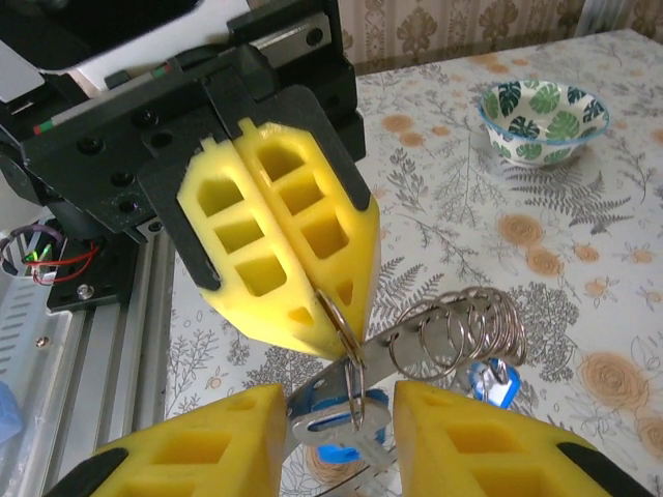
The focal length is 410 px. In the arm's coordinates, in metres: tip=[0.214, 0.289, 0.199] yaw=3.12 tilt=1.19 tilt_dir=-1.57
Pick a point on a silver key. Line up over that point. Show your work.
Silver key: pixel (309, 429)
Where the gripper would land: (342, 422)
Gap right in the picture ≈ -0.009 m
Gap up in the picture ≈ 0.002 m
Picture right, in the arm's axes = (cos(yaw), sin(yaw)) = (cos(3.12), sin(3.12)) = (-1.000, 0.022)
Picture up, in the arm's axes = (-sin(yaw), cos(yaw)) = (-0.022, -1.000)
Move = gap right × picture right + gap up × picture up = -0.009 × (-1.000, 0.022) + 0.002 × (-0.022, -1.000) = (0.009, -0.002) m
Target = tip + move = (0.214, 0.289) + (0.009, -0.002) = (0.223, 0.287) m
Length of the move = √(0.009² + (-0.002)²) = 0.009 m
Lined up before moving (within 0.02 m)? 0.009 < 0.02, so yes
